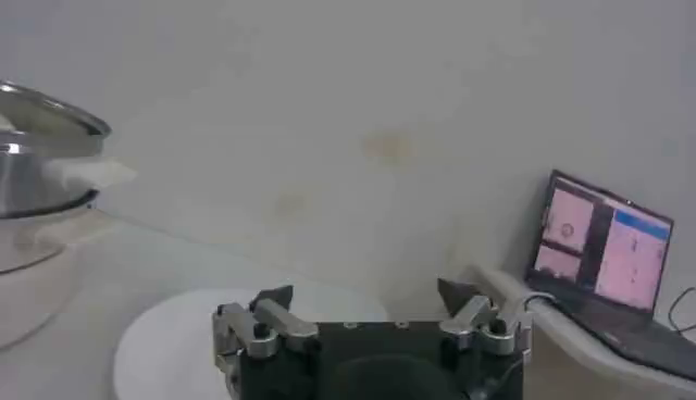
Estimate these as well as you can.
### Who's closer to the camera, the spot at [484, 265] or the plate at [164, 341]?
the plate at [164, 341]

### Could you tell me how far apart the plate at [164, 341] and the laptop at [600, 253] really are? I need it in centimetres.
roughly 86.8cm

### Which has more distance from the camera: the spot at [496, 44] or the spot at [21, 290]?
the spot at [496, 44]

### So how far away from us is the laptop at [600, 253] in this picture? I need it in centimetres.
roughly 78.8cm

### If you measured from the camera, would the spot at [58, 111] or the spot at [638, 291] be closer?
the spot at [58, 111]

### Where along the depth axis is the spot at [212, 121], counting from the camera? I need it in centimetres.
roughly 68.3cm

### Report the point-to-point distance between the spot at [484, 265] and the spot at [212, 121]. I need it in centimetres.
roughly 65.9cm

